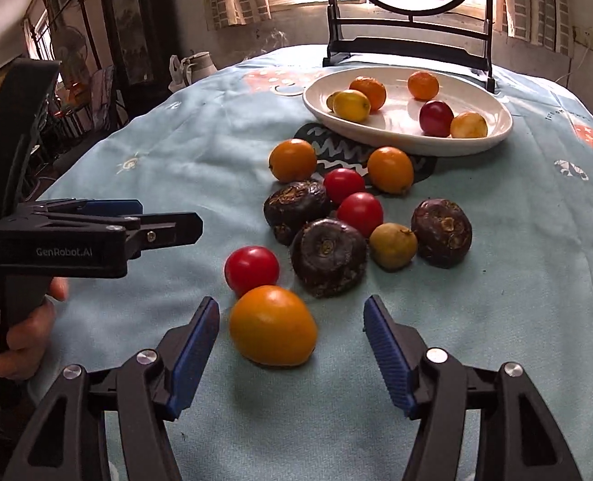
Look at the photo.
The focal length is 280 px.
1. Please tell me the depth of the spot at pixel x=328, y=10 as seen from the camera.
44.7 cm.
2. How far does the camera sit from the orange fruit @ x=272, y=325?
11.8 cm.
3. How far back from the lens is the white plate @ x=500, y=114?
24.4 cm.
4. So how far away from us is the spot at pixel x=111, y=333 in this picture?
14.3 cm.
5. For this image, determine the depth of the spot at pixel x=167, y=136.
35.0 cm.
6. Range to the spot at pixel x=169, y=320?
15.3 cm.
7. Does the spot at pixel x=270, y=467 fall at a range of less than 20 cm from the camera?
Yes.
